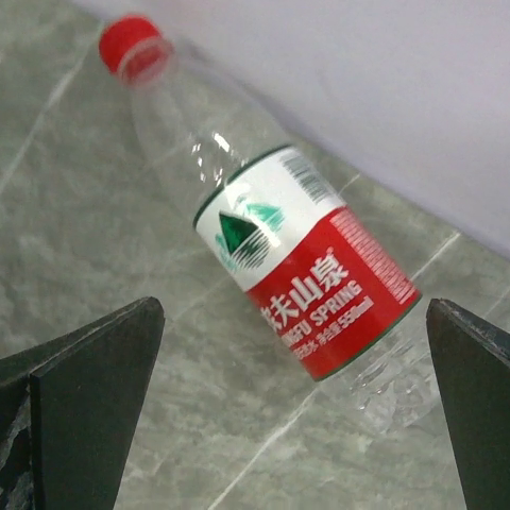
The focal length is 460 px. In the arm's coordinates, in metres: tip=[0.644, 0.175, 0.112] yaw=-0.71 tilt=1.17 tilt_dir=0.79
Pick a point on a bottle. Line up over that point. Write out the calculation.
Bottle: pixel (339, 302)
Going straight down, the gripper lands at: (278, 331)
Offset right in the image ≈ 0.023 m
Offset up in the image ≈ 0.010 m
Image right, in the arm's axes = (cos(yaw), sin(yaw)) = (cos(-0.71), sin(-0.71)) = (0.758, -0.652)
Image up, in the arm's axes = (-sin(yaw), cos(yaw)) = (0.652, 0.758)
Move = offset right × image right + offset up × image up = 0.023 × (0.758, -0.652) + 0.010 × (0.652, 0.758) = (0.024, -0.007) m
Goal = tip + move = (0.644, 0.175) + (0.024, -0.007) = (0.668, 0.168) m
Distance to move = √(0.024² + (-0.007)²) = 0.025 m
Lined up before moving (within 0.02 m)? 0.025 ≥ 0.02, so no
